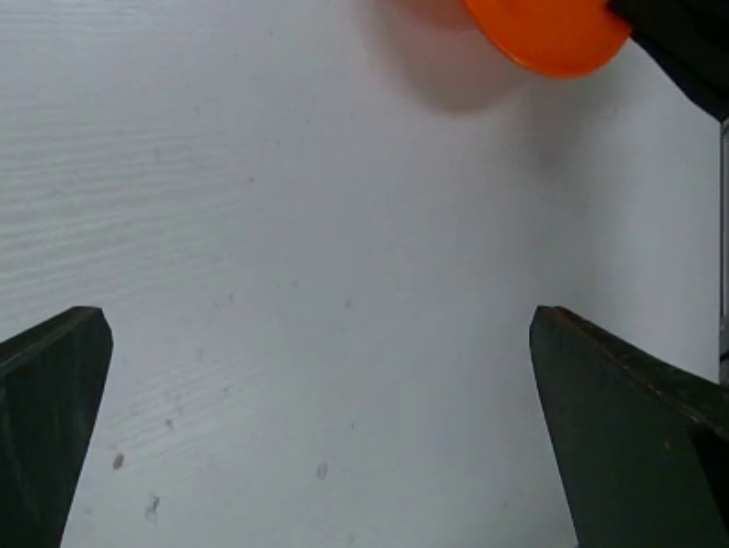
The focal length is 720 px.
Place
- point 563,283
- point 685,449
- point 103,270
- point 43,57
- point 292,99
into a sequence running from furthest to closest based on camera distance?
point 563,283 → point 292,99 → point 103,270 → point 43,57 → point 685,449

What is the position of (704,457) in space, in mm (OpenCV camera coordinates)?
(38, 21, 82)

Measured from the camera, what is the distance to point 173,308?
28.7 cm

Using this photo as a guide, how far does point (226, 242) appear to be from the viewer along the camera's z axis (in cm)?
29.9

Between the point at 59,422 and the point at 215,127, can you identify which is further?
the point at 215,127

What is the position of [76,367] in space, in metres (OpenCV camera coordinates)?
(-0.054, 0.017, 0.133)

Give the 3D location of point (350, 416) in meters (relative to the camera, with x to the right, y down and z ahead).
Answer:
(-0.007, 0.071, 0.363)

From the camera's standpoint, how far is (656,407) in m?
0.09

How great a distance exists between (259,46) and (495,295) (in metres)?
0.21

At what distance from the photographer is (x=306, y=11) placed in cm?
31.1

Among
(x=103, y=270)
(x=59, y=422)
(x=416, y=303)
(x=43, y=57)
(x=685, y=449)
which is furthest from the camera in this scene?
(x=416, y=303)

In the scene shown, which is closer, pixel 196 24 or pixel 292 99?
pixel 196 24

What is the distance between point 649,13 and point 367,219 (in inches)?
7.15

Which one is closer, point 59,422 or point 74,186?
point 59,422

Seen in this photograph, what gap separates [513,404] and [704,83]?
0.714 feet

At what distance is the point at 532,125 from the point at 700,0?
0.11 meters

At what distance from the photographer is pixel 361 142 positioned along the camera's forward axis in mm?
344

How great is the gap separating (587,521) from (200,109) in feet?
0.72

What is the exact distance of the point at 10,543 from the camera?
0.353ft

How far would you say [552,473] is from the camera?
0.50 meters

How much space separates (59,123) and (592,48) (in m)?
0.26

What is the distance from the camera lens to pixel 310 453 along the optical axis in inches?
13.68

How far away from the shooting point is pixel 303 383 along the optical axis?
0.34m
